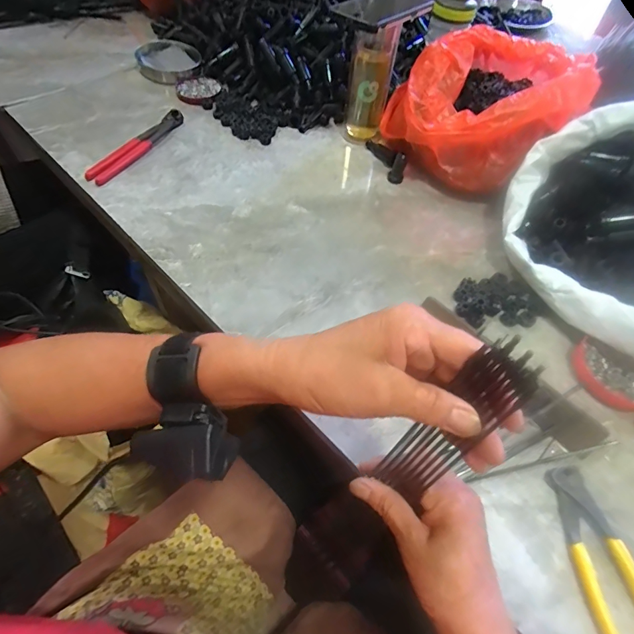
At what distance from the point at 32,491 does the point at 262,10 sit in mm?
1262

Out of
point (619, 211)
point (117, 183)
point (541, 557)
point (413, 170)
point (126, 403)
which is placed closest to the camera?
point (126, 403)

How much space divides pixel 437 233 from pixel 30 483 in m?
1.198

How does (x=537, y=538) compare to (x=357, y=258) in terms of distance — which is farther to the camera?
(x=357, y=258)

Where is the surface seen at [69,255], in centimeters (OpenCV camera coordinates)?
(-42.6, -10.6, 69.8)

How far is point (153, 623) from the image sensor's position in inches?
14.66

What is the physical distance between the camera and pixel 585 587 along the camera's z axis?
332 millimetres

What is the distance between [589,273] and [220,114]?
0.618m

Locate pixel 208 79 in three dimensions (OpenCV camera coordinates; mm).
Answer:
(-205, -448, 765)

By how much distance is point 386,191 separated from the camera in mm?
619

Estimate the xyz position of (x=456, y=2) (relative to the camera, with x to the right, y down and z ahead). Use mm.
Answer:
(227, -511, 657)

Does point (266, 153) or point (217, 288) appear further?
point (266, 153)

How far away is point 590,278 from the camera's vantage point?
1.620 feet

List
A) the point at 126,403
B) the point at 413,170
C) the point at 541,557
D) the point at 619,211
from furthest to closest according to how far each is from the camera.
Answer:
1. the point at 413,170
2. the point at 619,211
3. the point at 541,557
4. the point at 126,403

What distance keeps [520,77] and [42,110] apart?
0.806 metres

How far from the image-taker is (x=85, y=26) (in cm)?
86.2

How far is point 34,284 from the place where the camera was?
67.5cm

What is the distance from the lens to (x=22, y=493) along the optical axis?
1062mm

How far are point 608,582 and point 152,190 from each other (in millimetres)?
679

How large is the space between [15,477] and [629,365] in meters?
1.345

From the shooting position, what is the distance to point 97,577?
0.435 metres

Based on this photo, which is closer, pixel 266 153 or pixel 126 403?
pixel 126 403

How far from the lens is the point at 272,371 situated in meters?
0.241
